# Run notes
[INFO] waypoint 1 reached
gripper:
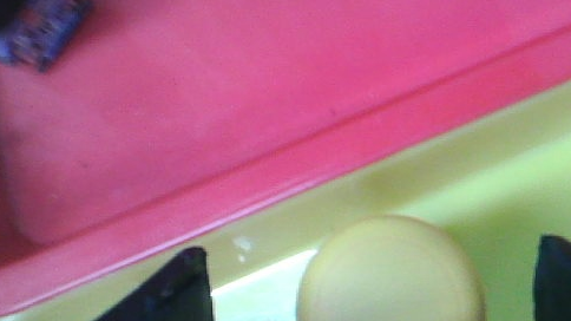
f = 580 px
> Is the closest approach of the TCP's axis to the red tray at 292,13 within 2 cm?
no
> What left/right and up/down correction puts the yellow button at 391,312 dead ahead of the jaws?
right by 0.1 cm, down by 0.4 cm
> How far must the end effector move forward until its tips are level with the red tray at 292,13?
12.1 cm
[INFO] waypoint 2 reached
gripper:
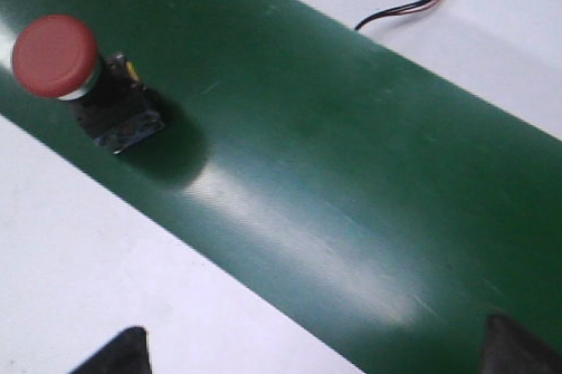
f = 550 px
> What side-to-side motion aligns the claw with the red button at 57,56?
left by 9.9 cm
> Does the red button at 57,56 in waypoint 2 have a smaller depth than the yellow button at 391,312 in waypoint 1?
no
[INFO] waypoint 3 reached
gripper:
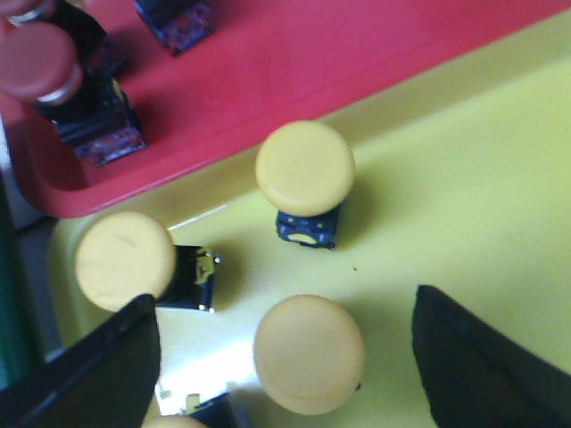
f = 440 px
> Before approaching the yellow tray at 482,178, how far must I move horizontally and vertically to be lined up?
right by 10.3 cm, up by 0.0 cm
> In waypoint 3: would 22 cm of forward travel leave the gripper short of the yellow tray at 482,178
no
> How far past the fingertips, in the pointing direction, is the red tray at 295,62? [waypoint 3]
18.5 cm
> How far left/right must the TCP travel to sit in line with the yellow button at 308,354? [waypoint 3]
right by 0.6 cm
